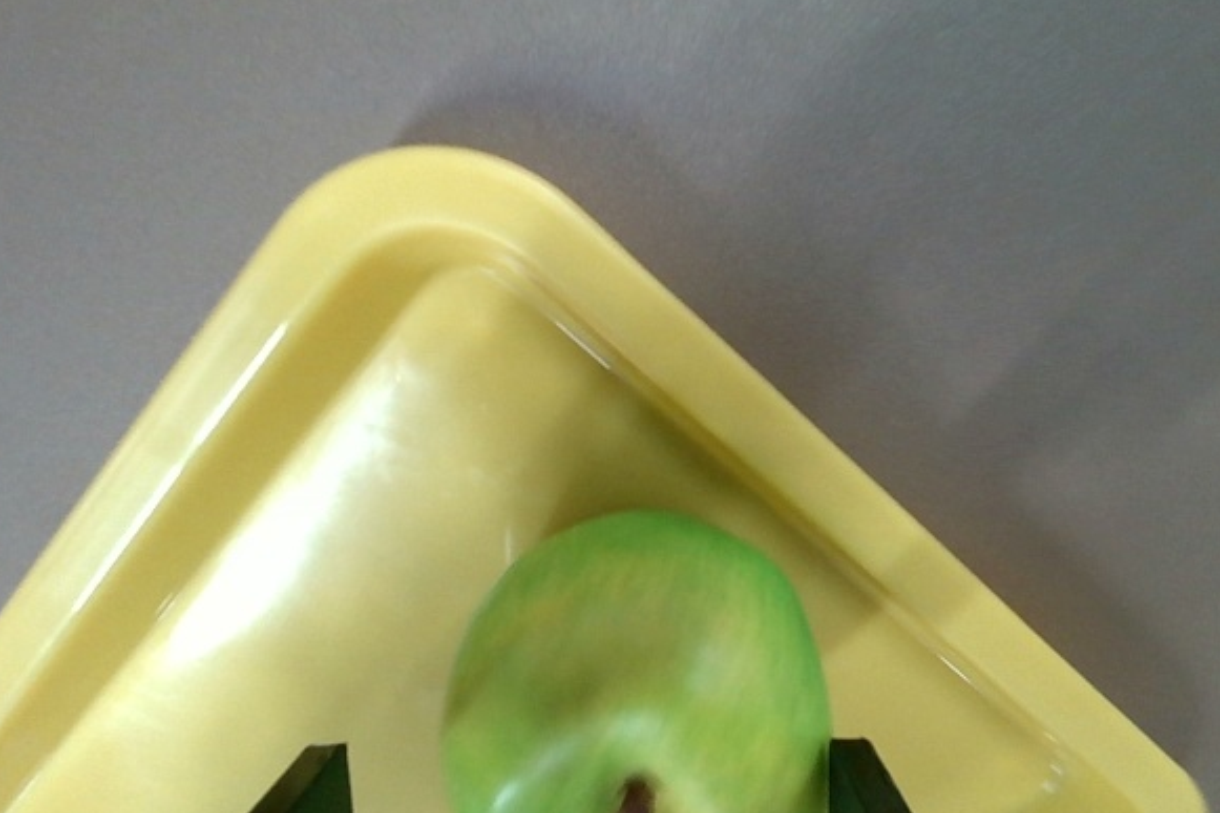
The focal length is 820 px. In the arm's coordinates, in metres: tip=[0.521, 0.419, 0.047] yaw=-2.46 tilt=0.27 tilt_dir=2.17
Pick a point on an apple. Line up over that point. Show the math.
Apple: at (637, 780)
Spot straight below the gripper: (591, 757)
Gap right in the image ≈ 0.010 m
Gap up in the image ≈ 0.014 m (measured parallel to the ground, though from here the point appears below the landing spot)
Image right, in the arm's axes = (cos(yaw), sin(yaw)) = (cos(-2.46), sin(-2.46)) = (-0.777, -0.630)
Image up, in the arm's axes = (-sin(yaw), cos(yaw)) = (0.630, -0.777)
Move = gap right × image right + gap up × image up = 0.010 × (-0.777, -0.630) + 0.014 × (0.630, -0.777) = (0.001, -0.017) m
Target = tip + move = (0.521, 0.419) + (0.001, -0.017) = (0.522, 0.402) m
Length of the move = √(0.001² + (-0.017)²) = 0.017 m
Lined up already (within 0.02 m)? 0.017 < 0.02, so yes
